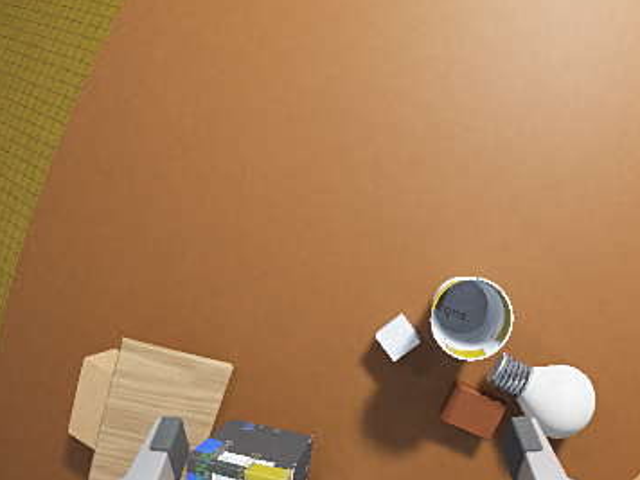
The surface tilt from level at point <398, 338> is 0°.
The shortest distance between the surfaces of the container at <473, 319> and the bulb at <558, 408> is 21 mm.
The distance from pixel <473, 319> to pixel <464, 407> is 68 mm.
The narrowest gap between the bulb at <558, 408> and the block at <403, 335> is 58 mm.
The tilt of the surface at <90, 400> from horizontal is 0°.
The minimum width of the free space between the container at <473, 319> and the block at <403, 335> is 17 mm.
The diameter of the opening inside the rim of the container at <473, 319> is 49 mm.
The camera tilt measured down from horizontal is 79°.
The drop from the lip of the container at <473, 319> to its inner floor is 83 mm.
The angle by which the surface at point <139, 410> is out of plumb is 53°.
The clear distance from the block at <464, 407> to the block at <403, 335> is 43 mm.
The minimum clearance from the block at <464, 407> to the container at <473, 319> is 34 mm.
